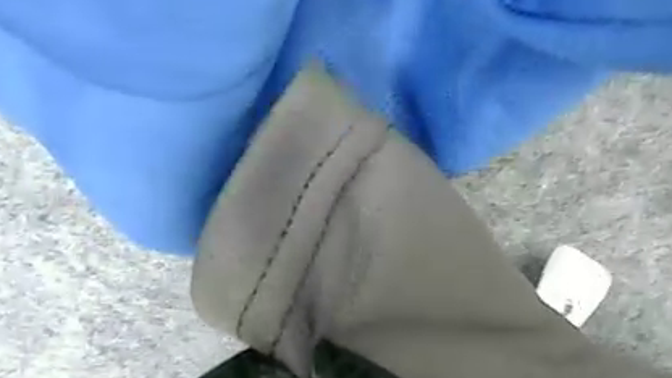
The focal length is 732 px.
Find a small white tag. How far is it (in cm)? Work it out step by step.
Position in the image: (574, 285)
Edge pixels: (544, 266), (599, 303)
Apparent size = √((599 − 544)² + (303 − 266)²) = 66 px
Actual size ≈ 1.6 cm
Distance = focal length × actual size ÷ apparent size = 732 × 1.6 ÷ 66 = 17.7 cm
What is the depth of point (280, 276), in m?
0.13
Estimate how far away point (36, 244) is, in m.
0.17
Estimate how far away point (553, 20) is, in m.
0.10
